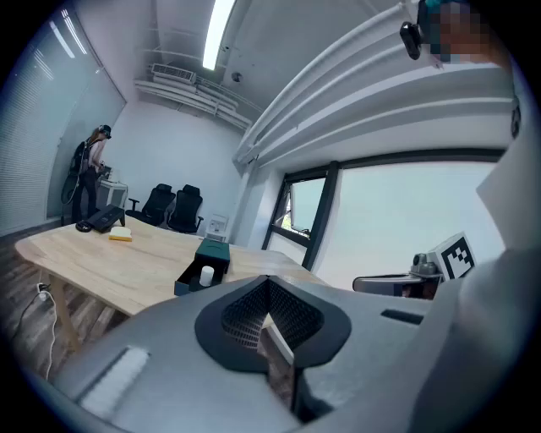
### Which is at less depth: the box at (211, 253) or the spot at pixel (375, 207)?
That would be the box at (211, 253).

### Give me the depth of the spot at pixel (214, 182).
Approximately 2.59m.

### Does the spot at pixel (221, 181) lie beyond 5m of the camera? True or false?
False.

